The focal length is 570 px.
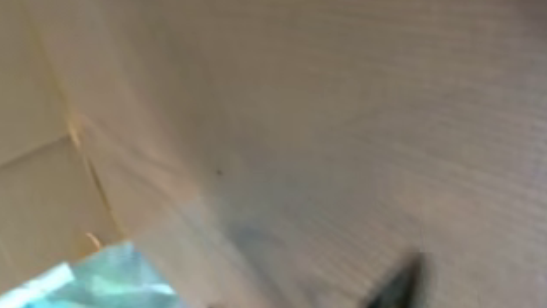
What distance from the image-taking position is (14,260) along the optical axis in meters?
0.85

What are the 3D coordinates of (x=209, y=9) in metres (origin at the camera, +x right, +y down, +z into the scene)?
(-0.035, -0.078, 0.306)

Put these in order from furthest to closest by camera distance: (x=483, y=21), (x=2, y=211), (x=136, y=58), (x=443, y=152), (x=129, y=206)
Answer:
(x=2, y=211)
(x=129, y=206)
(x=136, y=58)
(x=443, y=152)
(x=483, y=21)

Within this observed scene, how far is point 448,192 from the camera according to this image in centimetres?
21.8

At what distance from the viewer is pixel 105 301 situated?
0.97 meters

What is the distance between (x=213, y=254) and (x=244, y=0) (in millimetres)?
300

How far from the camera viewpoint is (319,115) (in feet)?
0.87

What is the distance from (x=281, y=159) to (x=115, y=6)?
0.680 ft

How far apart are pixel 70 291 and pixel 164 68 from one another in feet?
2.15

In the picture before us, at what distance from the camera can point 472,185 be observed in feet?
0.68

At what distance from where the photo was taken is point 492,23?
171mm

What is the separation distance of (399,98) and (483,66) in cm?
4.0

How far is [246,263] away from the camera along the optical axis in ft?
1.48

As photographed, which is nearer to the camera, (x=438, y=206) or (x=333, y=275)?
(x=438, y=206)

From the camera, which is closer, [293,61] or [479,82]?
[479,82]

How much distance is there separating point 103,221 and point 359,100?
29.86 inches

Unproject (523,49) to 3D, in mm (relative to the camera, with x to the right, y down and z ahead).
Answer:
(67, -28, 166)

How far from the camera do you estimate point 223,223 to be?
17.75 inches

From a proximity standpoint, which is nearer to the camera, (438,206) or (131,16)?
(438,206)

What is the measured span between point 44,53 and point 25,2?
7.5cm

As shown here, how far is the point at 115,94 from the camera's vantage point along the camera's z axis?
55.0 cm

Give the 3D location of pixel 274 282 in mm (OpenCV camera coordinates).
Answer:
(-1, 95, 417)

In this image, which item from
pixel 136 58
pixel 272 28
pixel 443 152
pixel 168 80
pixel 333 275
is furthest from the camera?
pixel 136 58
